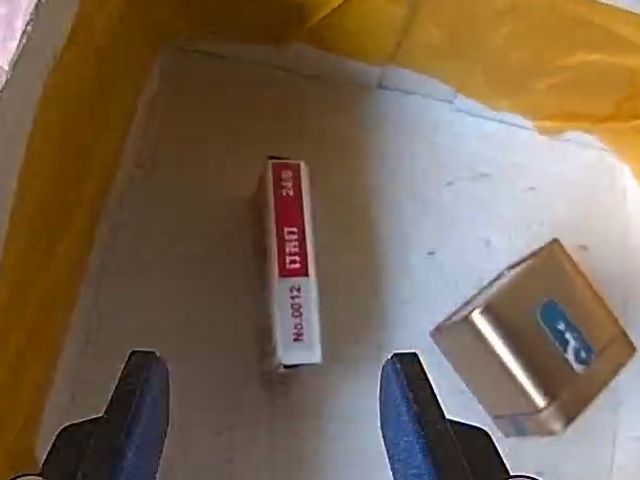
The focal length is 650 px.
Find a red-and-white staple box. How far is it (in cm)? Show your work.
Position in the image: (288, 278)
Edge pixels: (284, 159), (297, 366)
Size in the image = √((297 - 284)² + (366 - 159)²) = 207 px
Physical size ≈ 6.7 cm
Distance = focal length · physical size / size in the image = 650 · 6.7 / 207 = 21.0 cm
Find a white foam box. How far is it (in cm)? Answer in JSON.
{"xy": [25, 54], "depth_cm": 13.9}
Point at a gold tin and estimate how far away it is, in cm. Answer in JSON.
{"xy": [532, 337], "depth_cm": 19.3}
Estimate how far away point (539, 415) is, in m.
0.188
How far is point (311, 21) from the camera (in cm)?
23.5
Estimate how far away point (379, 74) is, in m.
0.259
